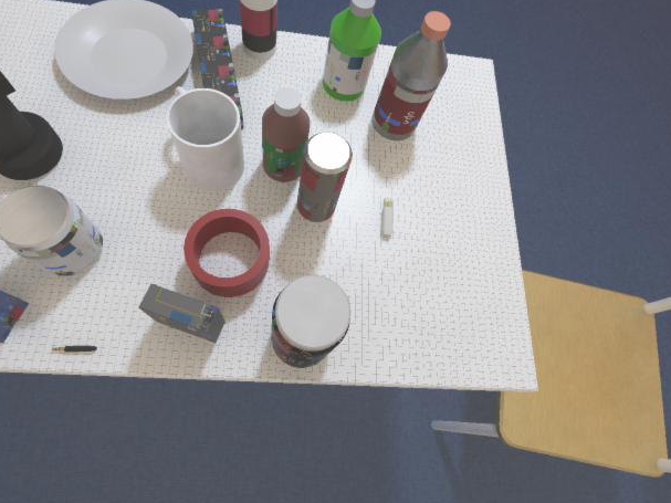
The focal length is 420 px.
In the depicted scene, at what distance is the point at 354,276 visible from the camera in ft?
1.811

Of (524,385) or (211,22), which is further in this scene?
(211,22)

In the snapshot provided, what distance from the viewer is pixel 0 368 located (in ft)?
1.496

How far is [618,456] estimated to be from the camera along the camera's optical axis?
99.4 cm

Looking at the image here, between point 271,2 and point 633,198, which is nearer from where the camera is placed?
point 271,2

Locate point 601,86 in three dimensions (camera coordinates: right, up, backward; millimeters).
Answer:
(1290, 796, -2064)

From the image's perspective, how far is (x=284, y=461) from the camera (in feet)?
4.261

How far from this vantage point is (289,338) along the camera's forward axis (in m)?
0.365

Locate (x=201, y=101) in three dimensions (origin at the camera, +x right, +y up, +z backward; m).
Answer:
(-0.162, 0.182, -0.512)

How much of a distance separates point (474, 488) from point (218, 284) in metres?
1.269

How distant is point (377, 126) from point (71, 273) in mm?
448

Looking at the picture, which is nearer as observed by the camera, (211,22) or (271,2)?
(271,2)

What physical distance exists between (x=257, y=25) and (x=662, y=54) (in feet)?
8.274

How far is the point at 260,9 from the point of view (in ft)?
1.867

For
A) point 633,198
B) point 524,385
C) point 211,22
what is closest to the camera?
point 524,385

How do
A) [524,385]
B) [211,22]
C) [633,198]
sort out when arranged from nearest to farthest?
[524,385] → [211,22] → [633,198]

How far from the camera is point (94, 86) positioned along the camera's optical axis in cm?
57.6

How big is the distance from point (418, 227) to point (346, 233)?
4.05 inches

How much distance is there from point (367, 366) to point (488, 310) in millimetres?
181

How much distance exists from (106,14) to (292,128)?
0.381 meters

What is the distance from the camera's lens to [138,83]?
1.971ft

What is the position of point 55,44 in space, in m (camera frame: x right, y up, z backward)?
(-0.388, 0.287, -0.583)

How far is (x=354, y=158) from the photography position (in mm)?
615
